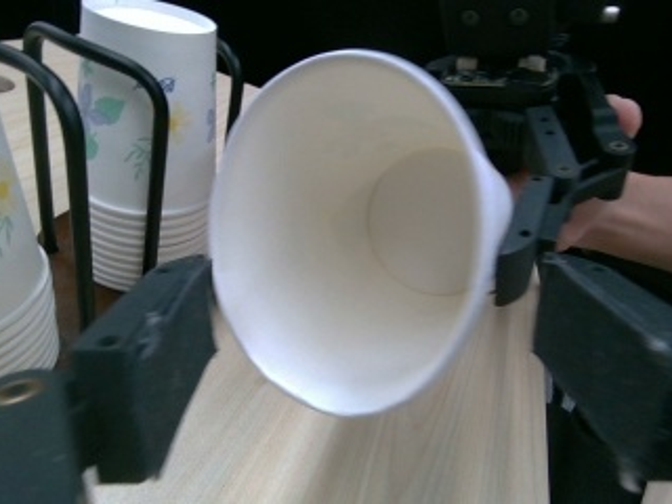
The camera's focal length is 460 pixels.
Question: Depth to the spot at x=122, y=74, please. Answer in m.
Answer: 0.169m

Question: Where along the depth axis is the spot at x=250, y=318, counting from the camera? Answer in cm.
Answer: 11.5cm

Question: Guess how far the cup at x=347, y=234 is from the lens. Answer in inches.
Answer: 6.1in

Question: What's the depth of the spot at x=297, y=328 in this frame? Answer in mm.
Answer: 124mm

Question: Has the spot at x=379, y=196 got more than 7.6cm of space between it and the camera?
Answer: Yes

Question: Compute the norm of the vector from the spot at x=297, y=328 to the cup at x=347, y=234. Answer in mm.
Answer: 43mm

